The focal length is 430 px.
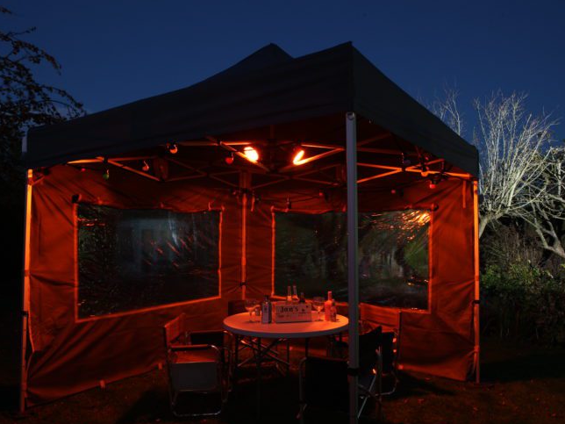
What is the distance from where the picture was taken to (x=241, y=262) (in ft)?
19.4

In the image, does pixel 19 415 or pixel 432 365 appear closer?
pixel 19 415

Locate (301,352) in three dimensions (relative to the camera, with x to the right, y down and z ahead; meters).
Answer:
(0.24, 1.79, 5.54)

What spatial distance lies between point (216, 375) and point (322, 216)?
2.96 metres

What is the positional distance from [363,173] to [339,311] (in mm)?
1748

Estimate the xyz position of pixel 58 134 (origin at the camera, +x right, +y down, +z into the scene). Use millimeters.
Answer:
(-1752, -604, 3345)

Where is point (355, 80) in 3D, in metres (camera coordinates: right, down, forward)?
(0.37, -0.66, 2.16)

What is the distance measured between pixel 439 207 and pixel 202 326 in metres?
3.20

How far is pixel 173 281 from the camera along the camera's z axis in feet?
16.8

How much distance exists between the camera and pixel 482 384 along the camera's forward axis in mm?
4354

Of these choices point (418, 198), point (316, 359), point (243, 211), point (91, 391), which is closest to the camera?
point (316, 359)

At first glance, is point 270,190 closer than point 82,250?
No

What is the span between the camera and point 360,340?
113 inches

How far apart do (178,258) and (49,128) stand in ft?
7.37

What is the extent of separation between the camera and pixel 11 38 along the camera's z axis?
6.88 m

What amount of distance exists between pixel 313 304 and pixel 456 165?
6.23 ft

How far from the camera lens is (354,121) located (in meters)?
2.16

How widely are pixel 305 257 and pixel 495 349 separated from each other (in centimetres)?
274

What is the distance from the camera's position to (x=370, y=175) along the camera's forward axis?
505 cm

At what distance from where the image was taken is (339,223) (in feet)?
18.7

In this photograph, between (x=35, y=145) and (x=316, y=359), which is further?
(x=35, y=145)

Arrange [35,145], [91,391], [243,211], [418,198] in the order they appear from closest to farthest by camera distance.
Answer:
[35,145] < [91,391] < [418,198] < [243,211]

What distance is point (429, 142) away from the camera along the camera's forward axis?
3.01 meters
